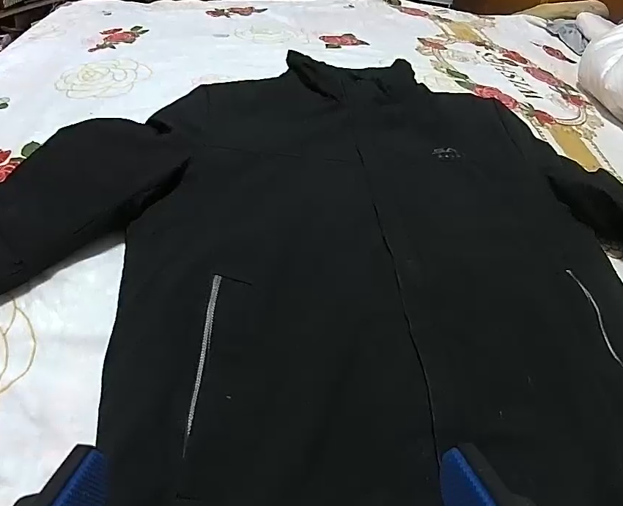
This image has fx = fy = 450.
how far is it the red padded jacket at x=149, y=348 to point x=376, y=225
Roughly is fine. I don't see any red padded jacket in this image.
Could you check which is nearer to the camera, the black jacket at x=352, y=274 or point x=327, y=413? Point x=327, y=413.
